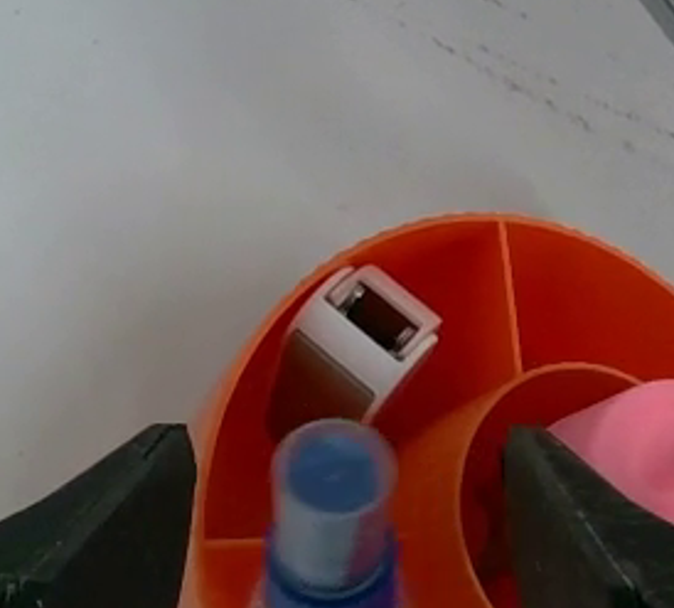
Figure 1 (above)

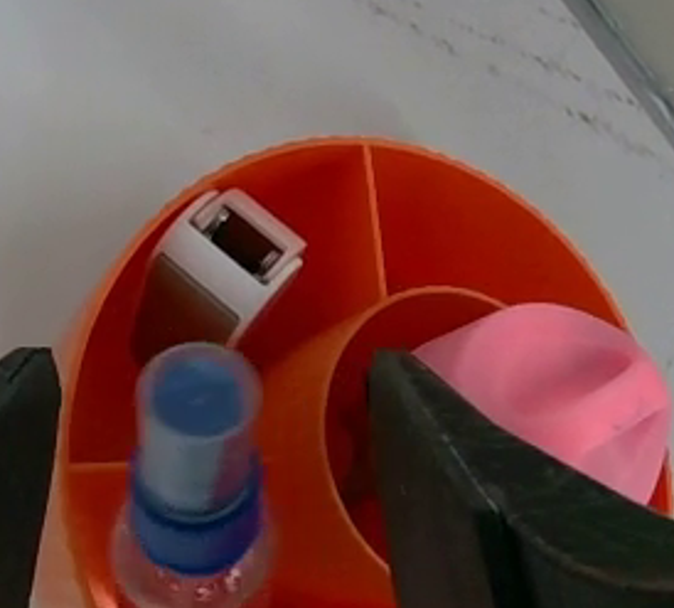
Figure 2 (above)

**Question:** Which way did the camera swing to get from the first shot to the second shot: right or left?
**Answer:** right

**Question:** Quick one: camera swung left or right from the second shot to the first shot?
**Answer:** left

